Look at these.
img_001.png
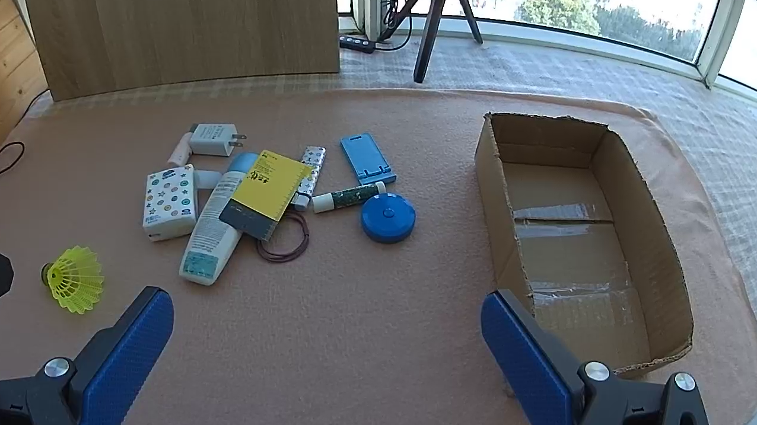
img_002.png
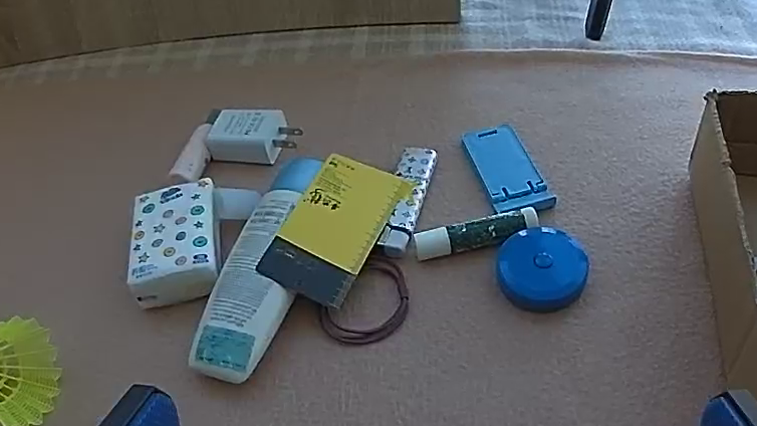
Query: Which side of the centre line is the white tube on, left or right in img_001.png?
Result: Left
